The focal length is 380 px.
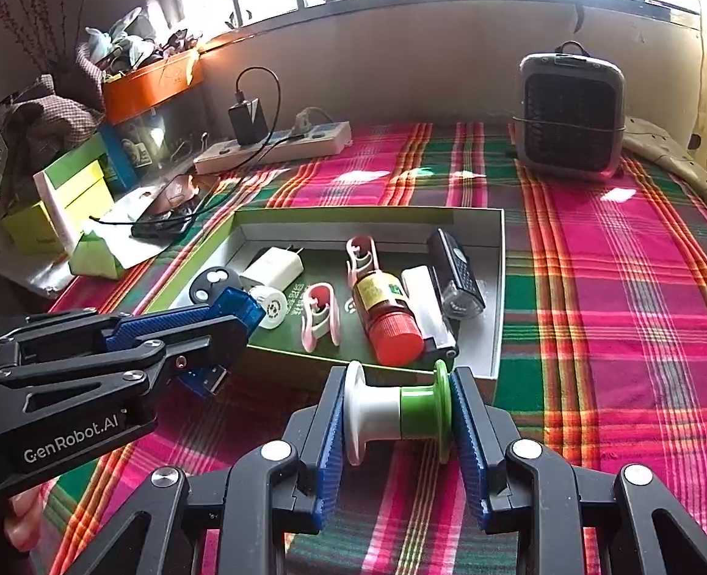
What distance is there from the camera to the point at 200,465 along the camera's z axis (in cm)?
19.0

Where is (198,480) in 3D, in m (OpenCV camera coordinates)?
(-0.037, 0.044, 0.074)

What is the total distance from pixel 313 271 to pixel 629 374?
23.8 centimetres

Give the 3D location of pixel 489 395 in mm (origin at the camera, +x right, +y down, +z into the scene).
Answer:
(65, 52, 167)

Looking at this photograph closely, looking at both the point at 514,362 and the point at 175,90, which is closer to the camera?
the point at 514,362

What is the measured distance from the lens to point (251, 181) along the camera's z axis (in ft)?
1.594

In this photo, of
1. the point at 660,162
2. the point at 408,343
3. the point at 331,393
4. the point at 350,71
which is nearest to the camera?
the point at 331,393

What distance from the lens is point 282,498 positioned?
6.9cm

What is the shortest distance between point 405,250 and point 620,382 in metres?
0.186

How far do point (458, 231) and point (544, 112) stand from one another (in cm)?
17.4

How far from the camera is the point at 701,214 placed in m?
0.257

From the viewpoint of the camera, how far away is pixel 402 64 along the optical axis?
1.698 ft

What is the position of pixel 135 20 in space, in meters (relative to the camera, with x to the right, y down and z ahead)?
(-0.472, -0.538, 0.528)

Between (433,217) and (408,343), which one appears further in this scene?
(433,217)

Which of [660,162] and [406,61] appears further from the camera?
[406,61]

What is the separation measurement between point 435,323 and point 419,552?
0.427 ft

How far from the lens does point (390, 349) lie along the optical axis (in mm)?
200

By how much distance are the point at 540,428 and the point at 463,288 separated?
0.092 metres

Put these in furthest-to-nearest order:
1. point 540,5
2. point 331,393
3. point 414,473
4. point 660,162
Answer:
point 540,5 > point 660,162 > point 414,473 > point 331,393

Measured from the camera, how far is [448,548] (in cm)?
13.4

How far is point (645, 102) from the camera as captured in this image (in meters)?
0.386

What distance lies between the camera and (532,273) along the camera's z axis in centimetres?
24.9

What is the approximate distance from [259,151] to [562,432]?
50.7 centimetres
